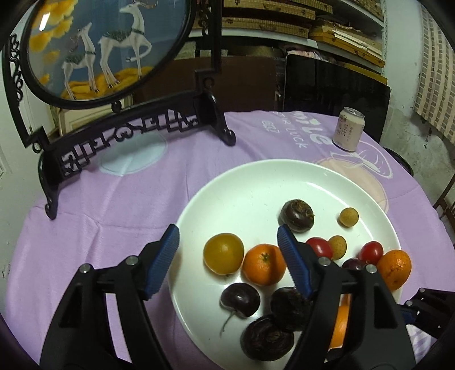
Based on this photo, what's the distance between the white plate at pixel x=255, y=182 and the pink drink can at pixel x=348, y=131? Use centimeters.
I'd say 26.1 cm.

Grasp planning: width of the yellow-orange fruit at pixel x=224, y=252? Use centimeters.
I'd put it at 3.4 cm.

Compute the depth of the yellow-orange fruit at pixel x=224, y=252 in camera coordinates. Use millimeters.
Somewhere near 130 mm.

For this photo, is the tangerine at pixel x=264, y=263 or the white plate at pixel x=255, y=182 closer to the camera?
The tangerine, it seems.

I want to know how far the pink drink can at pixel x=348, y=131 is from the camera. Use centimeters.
Roughly 30.0 cm from the viewpoint.

